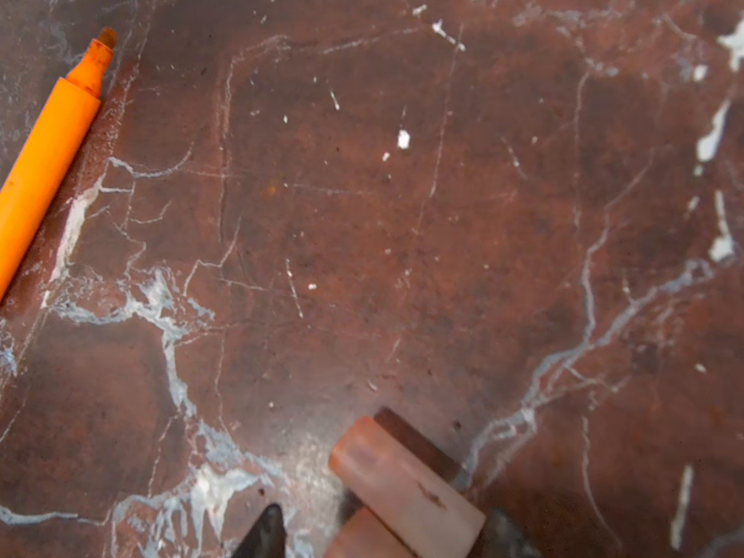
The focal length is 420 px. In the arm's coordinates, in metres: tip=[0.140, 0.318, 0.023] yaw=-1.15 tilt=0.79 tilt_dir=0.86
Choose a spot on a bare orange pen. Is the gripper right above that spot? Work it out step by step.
Bare orange pen: at (62, 125)
Spot straight below the gripper: (378, 521)
Offset right in the picture ~ -0.135 m
Offset up in the picture ~ 0.125 m
Picture right, in the arm's axes = (cos(yaw), sin(yaw)) = (cos(-1.15), sin(-1.15)) = (0.408, -0.913)
Picture up, in the arm's axes = (-sin(yaw), cos(yaw)) = (0.913, 0.408)
Move = offset right * picture right + offset up * picture up = -0.135 * (0.408, -0.913) + 0.125 * (0.913, 0.408) = (0.059, 0.174) m
New position = tip + move = (0.140, 0.318) + (0.059, 0.174) = (0.199, 0.492) m
Length of the move = sqrt(0.059**2 + 0.174**2) = 0.184 m
Lined up (within 0.02 m)? 0.184 >= 0.02, so no
